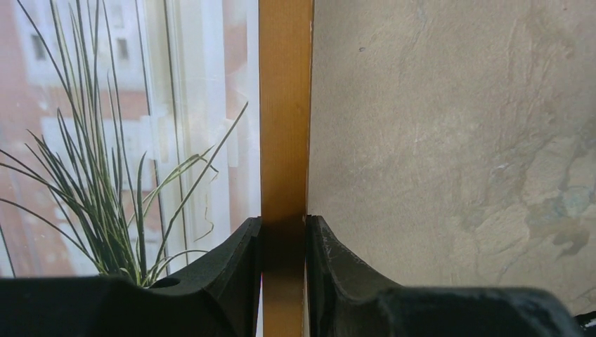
<question>Which has the larger depth value, the point at (573,199) or the point at (227,78)?</question>
<answer>The farther one is the point at (573,199).</answer>
<question>Which has the larger depth value, the point at (483,31) or the point at (311,236)?</question>
<answer>The farther one is the point at (483,31).</answer>
<question>Which has the larger depth value, the point at (126,96) or the point at (140,273)?</question>
<answer>The farther one is the point at (140,273).</answer>
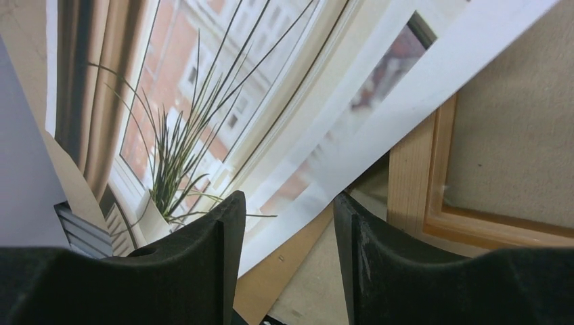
<question>Which has the larger depth value, the point at (78,129) or the point at (490,77)?</question>
<answer>The farther one is the point at (78,129).</answer>
<question>Which has the larger depth value, the point at (90,285) or the point at (409,109)?</question>
<answer>The farther one is the point at (409,109).</answer>
<question>Which has the larger depth value, the point at (26,133) or the point at (487,78)?</question>
<answer>The farther one is the point at (26,133).</answer>
